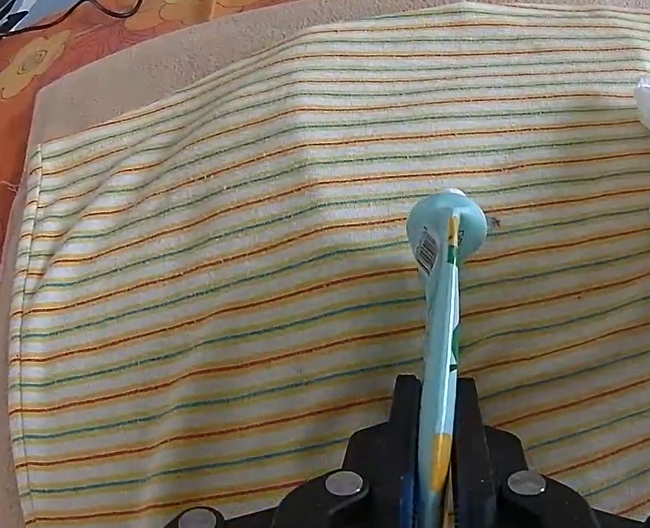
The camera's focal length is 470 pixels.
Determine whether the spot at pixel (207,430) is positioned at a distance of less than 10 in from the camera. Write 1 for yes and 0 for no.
1
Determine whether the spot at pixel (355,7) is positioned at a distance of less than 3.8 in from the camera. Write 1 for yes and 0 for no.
0
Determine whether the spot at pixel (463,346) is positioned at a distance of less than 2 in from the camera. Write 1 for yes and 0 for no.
0
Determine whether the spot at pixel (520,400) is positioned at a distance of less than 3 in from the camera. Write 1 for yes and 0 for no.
0
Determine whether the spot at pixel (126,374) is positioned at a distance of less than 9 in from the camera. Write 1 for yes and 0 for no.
1
